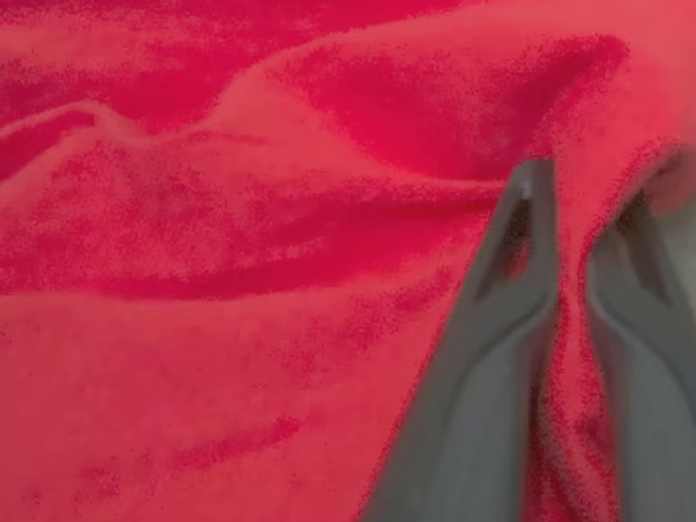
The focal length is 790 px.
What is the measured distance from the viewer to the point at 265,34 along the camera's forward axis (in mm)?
169

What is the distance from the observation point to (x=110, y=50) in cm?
17.5

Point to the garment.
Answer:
(83, 291)

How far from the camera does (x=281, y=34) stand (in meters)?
0.168

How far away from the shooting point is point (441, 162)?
140 millimetres

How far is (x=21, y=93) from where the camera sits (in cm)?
18.0

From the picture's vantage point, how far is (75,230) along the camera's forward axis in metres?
0.154
